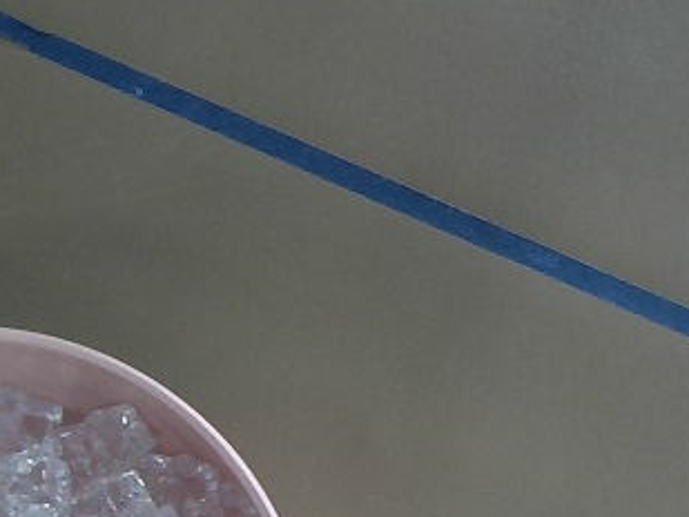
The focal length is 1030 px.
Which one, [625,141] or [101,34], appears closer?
[625,141]

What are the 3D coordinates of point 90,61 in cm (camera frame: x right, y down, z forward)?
(-9.6, -7.5, 41.9)

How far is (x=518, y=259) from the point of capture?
39.0 cm

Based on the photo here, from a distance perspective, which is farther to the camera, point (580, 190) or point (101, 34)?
point (101, 34)

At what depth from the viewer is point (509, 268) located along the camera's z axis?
15.35 inches

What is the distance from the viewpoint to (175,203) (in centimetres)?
40.8

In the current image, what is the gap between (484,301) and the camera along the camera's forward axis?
38.9 centimetres

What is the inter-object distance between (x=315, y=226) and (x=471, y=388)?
3.39 inches

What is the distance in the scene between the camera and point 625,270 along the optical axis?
385mm

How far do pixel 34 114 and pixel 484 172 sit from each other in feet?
0.569

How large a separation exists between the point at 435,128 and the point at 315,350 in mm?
97

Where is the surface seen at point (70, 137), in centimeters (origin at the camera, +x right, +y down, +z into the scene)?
(-10.3, -4.6, 41.6)

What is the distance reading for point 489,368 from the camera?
0.386m

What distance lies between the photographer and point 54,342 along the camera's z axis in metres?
0.307

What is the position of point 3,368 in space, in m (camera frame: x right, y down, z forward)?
(-0.106, 0.035, 0.341)

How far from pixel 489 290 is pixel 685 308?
0.075m

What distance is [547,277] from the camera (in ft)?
1.273

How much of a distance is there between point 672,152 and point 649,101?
0.022m

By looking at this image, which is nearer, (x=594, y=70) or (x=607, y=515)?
(x=607, y=515)

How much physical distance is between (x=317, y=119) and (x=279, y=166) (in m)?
0.023

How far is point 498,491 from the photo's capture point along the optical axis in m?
0.379
